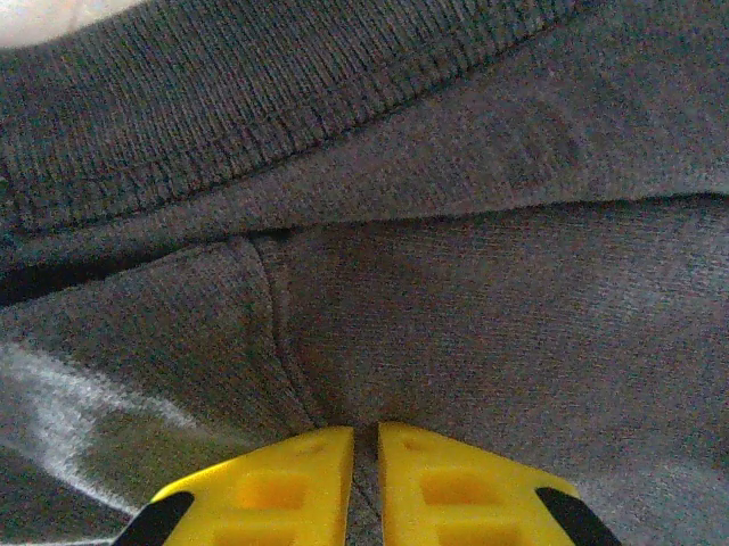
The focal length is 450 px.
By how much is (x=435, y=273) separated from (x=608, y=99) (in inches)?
1.78

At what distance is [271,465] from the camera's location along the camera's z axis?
0.07 m

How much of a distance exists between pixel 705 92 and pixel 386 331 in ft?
0.24

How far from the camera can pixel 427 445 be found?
0.251ft

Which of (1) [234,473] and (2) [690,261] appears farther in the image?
(2) [690,261]

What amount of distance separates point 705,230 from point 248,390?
9.7cm

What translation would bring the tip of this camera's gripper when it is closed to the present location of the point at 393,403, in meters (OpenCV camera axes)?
(0.007, -0.007, 0.003)

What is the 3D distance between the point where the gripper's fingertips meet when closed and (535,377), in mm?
41

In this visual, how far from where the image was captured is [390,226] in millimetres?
87

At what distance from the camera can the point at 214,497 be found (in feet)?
0.20

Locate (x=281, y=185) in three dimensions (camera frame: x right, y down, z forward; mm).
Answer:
(-14, -16, 80)

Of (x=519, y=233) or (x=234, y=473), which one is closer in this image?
(x=234, y=473)

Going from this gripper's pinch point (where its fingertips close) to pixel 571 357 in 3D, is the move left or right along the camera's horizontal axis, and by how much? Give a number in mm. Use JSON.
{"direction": "right", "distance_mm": 46}

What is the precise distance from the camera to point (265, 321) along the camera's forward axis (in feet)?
0.29

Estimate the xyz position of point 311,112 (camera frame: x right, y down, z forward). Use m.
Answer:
(-0.008, -0.029, 0.079)

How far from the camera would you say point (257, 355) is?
90mm

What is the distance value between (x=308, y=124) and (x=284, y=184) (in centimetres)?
1.1

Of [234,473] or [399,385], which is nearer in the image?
[234,473]

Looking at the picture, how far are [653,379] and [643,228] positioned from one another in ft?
0.12

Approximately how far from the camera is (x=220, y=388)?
9.0 cm

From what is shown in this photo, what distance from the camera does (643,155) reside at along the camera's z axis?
8.1 cm

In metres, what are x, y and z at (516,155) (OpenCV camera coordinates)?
(0.029, -0.021, 0.080)

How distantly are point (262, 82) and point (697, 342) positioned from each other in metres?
0.10

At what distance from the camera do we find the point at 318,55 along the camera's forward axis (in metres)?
0.08
